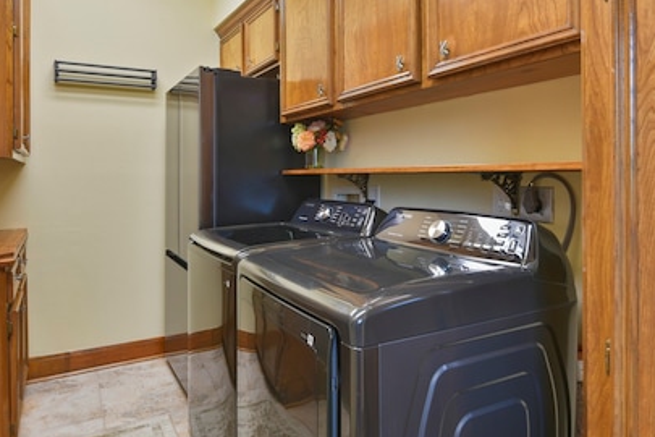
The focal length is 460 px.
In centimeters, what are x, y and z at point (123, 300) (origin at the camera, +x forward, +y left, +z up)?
(315, 141, -55)

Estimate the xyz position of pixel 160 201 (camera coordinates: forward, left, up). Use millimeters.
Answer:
(3210, 1195, 129)

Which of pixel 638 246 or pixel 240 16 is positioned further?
pixel 240 16

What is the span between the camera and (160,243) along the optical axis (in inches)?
127

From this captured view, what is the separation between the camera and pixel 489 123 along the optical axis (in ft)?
5.29

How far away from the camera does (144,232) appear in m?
3.18

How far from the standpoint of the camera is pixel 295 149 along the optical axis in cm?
244

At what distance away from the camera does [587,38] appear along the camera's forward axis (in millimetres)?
870

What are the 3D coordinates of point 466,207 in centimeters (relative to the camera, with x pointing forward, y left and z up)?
(174, -51, 5)

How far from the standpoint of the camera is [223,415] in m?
1.71

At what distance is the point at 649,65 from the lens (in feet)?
2.51

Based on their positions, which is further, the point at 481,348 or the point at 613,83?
the point at 481,348

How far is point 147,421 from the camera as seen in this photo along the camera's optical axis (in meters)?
2.45

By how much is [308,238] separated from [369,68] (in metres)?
0.69

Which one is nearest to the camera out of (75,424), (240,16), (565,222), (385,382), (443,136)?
(385,382)

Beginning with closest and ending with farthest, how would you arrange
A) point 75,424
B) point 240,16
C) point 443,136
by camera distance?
point 443,136 → point 75,424 → point 240,16

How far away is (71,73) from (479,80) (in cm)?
261

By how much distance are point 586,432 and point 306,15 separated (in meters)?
1.86

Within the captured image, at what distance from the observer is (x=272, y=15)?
2.45 metres

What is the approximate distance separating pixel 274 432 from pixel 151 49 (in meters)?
2.72

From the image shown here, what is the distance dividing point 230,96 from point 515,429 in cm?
177

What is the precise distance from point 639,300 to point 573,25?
635 millimetres
